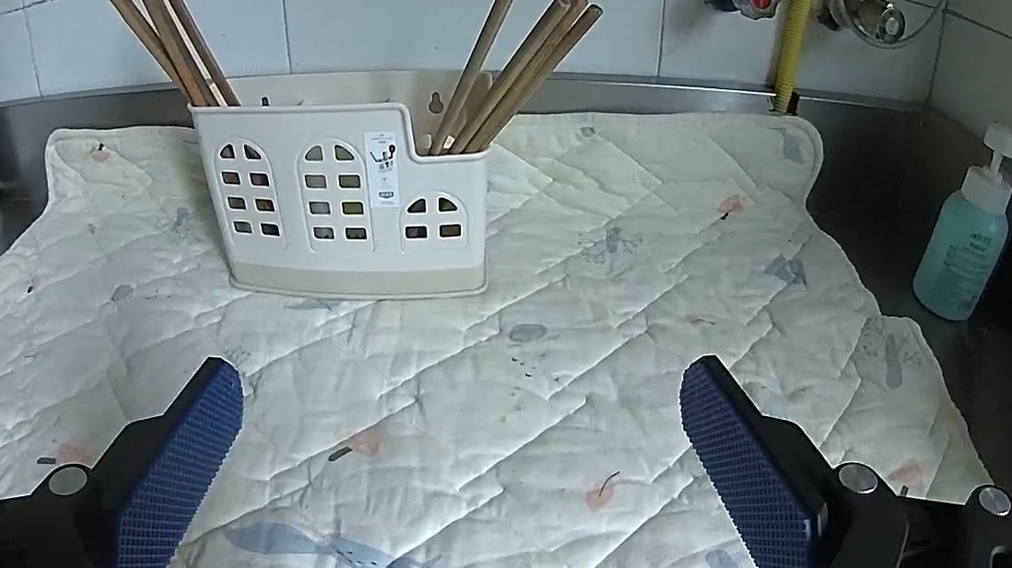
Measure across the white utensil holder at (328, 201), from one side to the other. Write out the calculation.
Real size ~ 15.6 cm
Edge pixels: (336, 74), (344, 297)
Apparent size = sqrt((344 - 336)**2 + (297 - 74)**2) = 223 px
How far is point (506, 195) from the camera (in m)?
0.49
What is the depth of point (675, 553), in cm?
21.0
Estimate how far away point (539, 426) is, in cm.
28.8
